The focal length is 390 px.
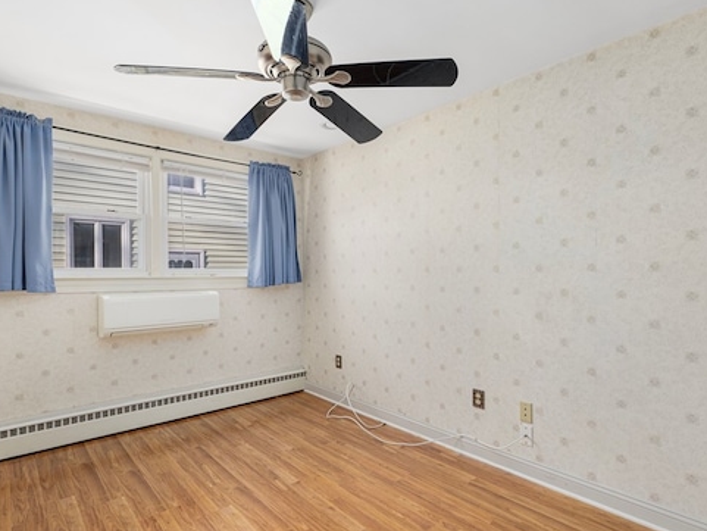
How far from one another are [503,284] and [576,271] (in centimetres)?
42

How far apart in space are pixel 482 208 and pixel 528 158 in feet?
1.26

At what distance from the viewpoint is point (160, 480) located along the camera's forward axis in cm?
221

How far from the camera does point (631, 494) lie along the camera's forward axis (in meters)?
1.79

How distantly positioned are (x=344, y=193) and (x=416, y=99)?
112 cm

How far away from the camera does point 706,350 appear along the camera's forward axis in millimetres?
1618

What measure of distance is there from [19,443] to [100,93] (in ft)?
7.46

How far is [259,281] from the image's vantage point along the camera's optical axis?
351cm

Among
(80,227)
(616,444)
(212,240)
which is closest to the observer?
(616,444)

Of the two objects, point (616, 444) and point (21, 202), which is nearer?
point (616, 444)

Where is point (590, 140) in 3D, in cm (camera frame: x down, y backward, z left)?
(-63, -199, -121)

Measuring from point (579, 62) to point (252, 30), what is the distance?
5.42 ft

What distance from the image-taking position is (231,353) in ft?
11.3

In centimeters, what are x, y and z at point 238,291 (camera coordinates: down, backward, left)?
(25, -353, 103)

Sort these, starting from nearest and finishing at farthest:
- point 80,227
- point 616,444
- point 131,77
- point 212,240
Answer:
point 616,444, point 131,77, point 80,227, point 212,240

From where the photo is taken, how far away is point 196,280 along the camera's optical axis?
3.29 m

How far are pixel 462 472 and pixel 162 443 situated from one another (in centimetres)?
203

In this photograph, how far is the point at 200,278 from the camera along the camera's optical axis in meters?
3.30

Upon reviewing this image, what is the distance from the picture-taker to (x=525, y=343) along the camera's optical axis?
2.21 m

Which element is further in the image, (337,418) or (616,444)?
(337,418)

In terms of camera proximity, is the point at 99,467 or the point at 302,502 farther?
the point at 99,467

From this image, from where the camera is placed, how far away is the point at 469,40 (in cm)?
193

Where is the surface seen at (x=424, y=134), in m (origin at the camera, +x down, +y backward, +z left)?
(-0.93, -2.81, -0.51)
